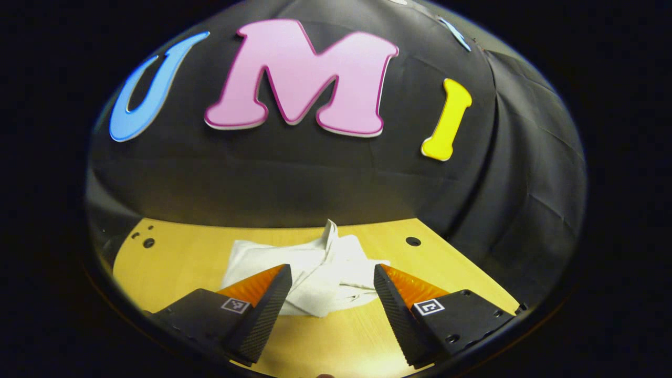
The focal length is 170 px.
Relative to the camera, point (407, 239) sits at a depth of 524 millimetres.
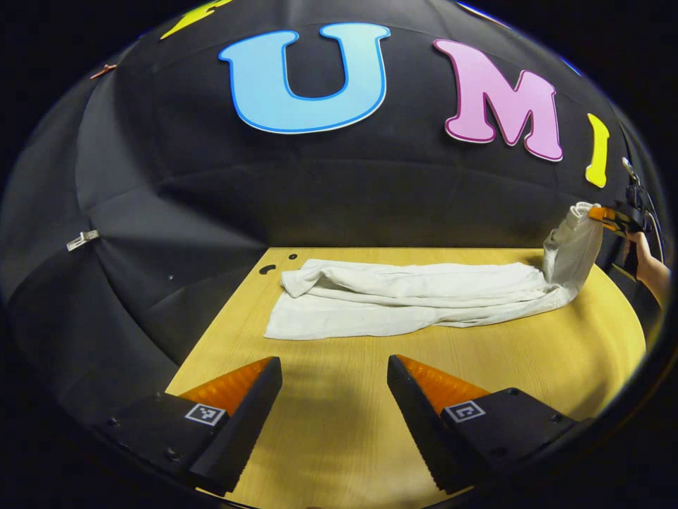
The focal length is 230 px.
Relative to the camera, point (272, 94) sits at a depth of 297 millimetres.
